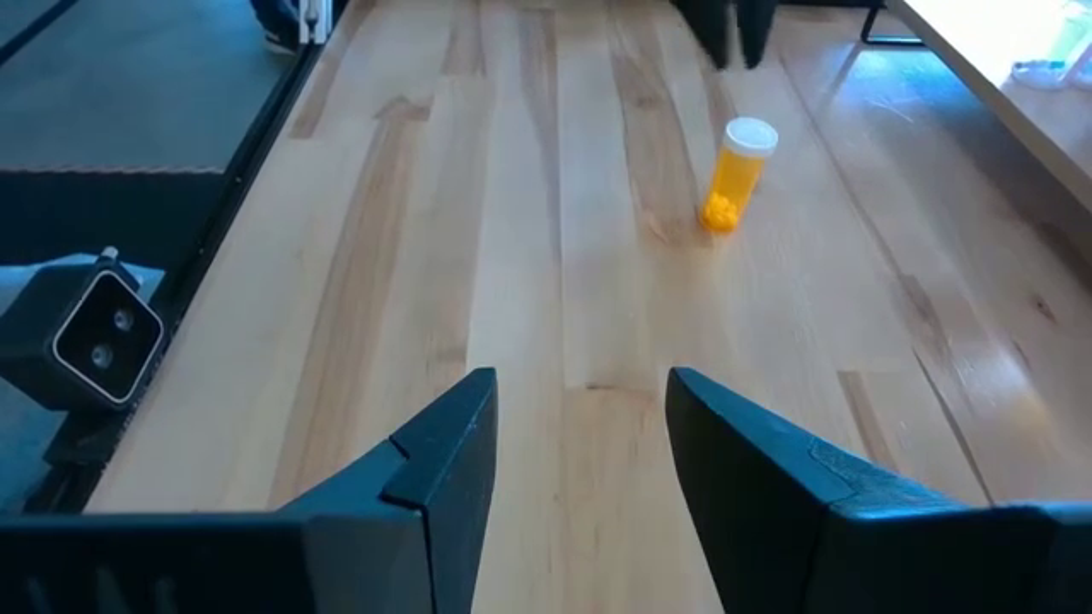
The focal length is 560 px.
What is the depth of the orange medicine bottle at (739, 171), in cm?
29.9
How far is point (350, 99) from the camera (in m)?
0.40
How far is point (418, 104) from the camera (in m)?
0.40
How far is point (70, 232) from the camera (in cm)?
30.2
